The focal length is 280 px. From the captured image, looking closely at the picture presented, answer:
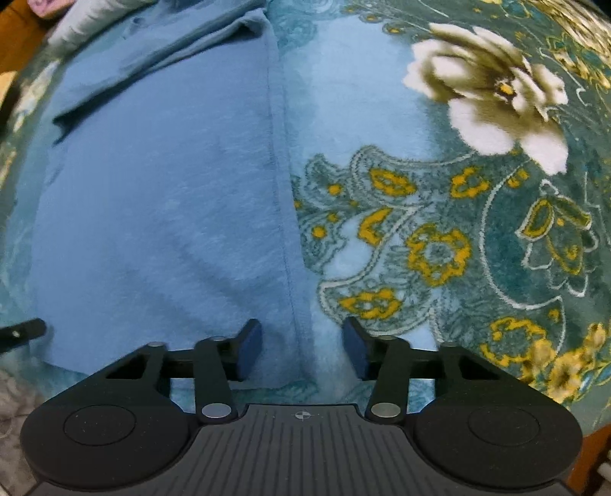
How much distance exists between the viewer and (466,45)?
0.161m

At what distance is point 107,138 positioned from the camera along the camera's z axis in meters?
0.226

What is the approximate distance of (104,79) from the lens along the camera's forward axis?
24.1 centimetres

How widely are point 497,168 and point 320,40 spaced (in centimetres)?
17.4

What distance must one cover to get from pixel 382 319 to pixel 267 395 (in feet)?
0.251

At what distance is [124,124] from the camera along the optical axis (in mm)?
222

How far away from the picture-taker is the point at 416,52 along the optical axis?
0.553 feet

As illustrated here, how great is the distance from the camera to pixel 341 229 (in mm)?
163

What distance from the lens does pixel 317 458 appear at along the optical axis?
44 mm

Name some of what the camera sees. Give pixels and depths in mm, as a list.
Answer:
- teal floral blanket (439,244): 151 mm
- big white bloom (488,95): 152 mm

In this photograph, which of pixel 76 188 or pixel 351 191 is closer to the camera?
pixel 351 191

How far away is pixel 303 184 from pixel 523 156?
15.5cm

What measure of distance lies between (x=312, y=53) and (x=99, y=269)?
0.251 m

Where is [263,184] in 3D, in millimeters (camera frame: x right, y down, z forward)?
(-25, -49, 176)

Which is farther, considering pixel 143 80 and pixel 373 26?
pixel 143 80

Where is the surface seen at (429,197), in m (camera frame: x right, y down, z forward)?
(0.074, -0.038, 0.154)

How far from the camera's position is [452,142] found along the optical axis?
155mm

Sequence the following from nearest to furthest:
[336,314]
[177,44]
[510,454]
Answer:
[510,454]
[336,314]
[177,44]
